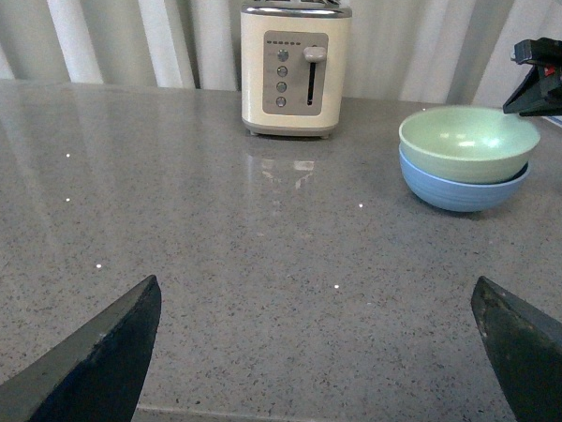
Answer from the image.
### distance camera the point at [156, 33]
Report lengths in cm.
74.1cm

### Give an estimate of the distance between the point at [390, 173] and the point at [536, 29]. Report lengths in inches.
19.0in

